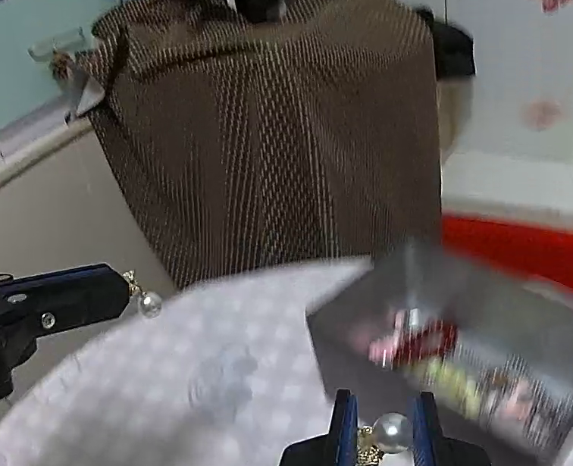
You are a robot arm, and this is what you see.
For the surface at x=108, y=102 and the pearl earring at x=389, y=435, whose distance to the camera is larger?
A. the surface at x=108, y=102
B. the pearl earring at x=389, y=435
A
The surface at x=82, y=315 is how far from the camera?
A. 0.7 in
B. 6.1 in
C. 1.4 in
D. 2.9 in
B
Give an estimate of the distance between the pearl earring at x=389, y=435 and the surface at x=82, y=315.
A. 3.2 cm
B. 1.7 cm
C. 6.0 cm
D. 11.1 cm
D
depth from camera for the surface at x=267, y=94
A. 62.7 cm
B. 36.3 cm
A
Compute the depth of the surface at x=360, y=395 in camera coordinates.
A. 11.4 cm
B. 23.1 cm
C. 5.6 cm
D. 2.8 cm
B
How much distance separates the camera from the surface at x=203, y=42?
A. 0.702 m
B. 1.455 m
A
